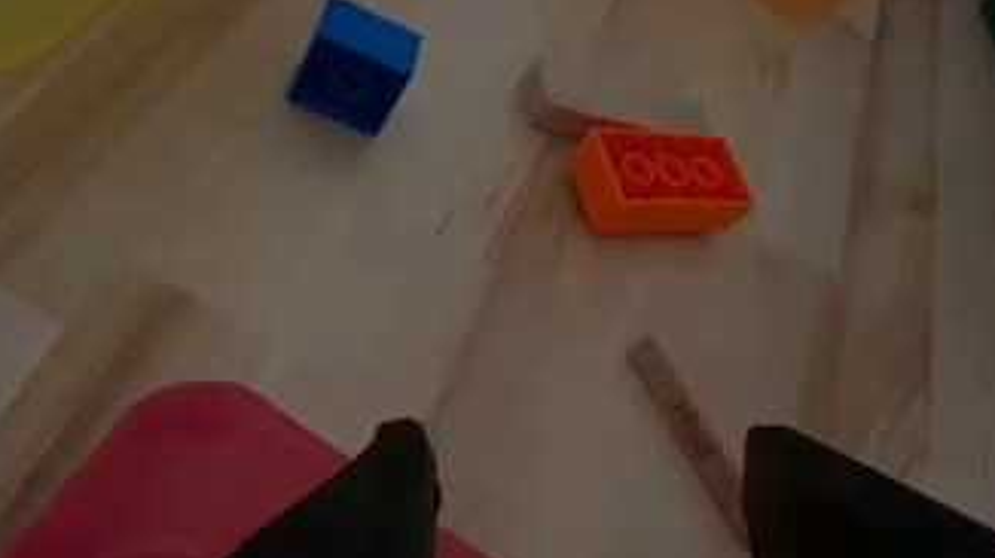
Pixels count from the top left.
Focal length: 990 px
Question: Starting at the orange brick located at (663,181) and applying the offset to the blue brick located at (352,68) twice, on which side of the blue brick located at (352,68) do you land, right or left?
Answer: left

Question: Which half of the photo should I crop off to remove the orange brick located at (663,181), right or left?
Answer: right

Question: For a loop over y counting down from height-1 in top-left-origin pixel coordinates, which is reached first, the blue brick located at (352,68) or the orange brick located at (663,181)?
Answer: the orange brick

